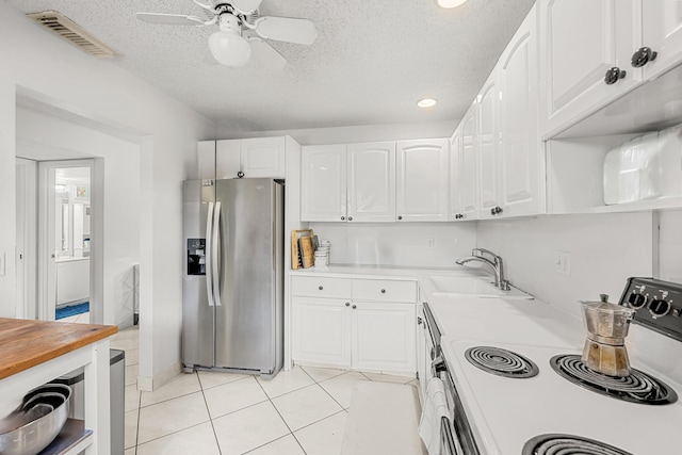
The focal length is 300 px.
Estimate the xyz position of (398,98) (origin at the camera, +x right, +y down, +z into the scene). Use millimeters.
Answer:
(489, -1106, 2582)

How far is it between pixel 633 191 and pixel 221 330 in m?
2.83

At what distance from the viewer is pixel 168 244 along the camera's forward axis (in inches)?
103

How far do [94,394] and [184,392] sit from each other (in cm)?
152

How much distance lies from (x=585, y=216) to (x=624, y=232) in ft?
0.76

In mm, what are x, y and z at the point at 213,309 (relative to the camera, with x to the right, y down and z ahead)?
(-1131, 729, 2676)

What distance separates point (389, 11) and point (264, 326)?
7.98 ft

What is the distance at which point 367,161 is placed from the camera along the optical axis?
9.82 feet

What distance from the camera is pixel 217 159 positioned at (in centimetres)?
296

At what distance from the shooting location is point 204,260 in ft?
8.85

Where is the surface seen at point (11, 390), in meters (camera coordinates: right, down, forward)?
(-0.96, 0.47, 0.87)

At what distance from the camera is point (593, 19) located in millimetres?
772

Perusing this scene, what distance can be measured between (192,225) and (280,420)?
1753 millimetres

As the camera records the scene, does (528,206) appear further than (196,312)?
No

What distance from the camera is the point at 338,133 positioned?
335 centimetres

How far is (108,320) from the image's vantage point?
3639 millimetres

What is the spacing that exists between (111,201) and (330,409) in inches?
137

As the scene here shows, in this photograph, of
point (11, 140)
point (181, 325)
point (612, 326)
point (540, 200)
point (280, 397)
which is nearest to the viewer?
point (612, 326)

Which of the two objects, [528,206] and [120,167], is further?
[120,167]

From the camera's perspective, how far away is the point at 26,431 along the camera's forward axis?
93 cm

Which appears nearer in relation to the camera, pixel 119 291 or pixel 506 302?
pixel 506 302

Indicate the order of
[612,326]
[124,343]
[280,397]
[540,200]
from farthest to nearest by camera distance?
[124,343] → [280,397] → [540,200] → [612,326]

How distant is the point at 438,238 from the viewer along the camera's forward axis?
314 centimetres
